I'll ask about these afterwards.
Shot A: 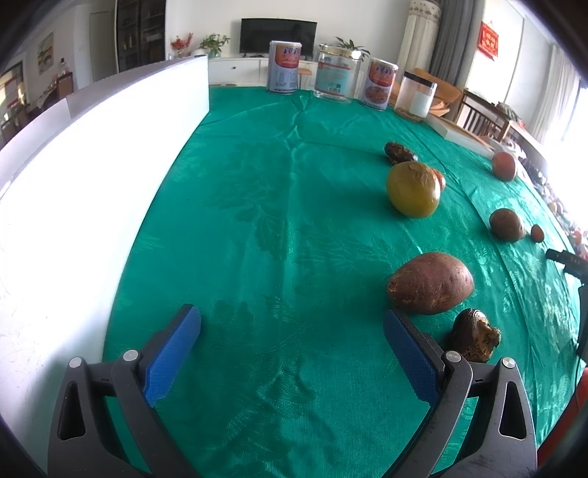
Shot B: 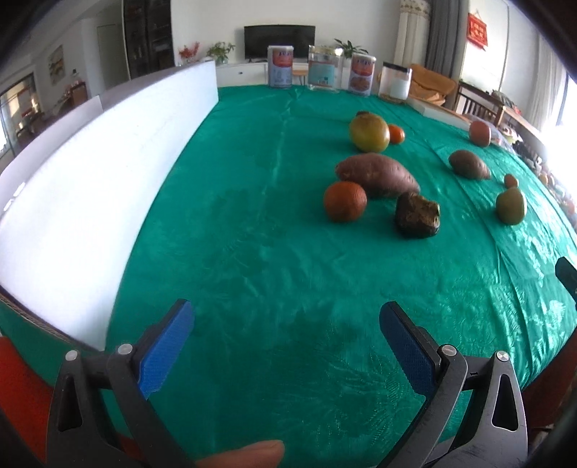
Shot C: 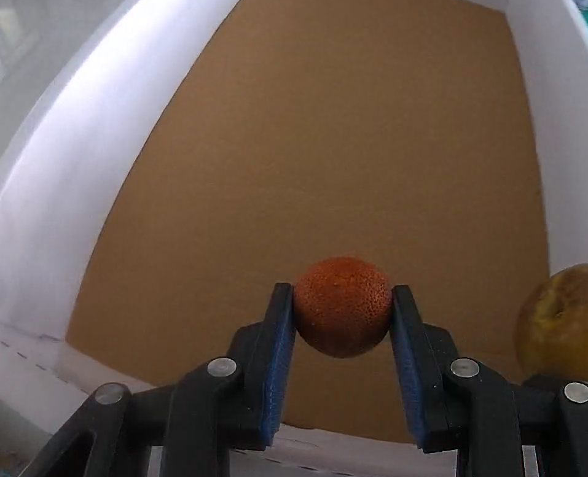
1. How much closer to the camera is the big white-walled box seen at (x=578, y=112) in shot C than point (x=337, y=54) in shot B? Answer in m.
0.207
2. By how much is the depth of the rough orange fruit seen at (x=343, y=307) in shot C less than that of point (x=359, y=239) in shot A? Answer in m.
0.053
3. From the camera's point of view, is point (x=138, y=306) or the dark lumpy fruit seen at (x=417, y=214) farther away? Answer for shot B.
dark lumpy fruit seen at (x=417, y=214)
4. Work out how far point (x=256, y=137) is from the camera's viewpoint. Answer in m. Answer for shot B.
0.262
